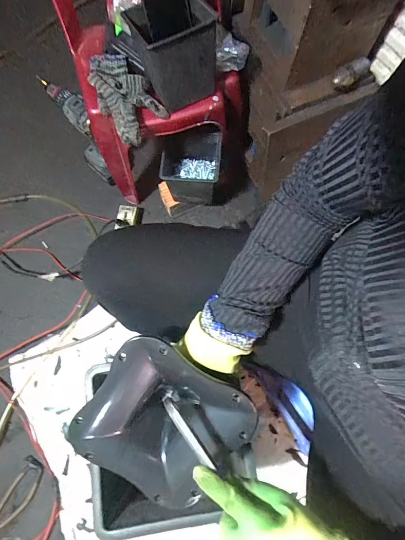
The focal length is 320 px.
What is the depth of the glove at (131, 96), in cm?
59.9
